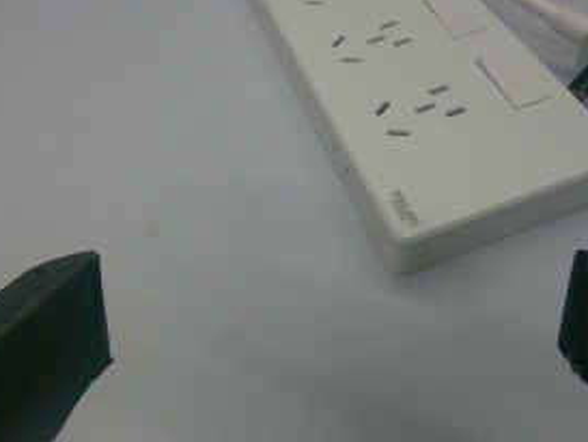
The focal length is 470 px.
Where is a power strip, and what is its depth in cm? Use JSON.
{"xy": [470, 152], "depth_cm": 16.3}
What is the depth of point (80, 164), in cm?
21.6
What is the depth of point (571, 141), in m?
0.160
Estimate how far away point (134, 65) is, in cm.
24.9
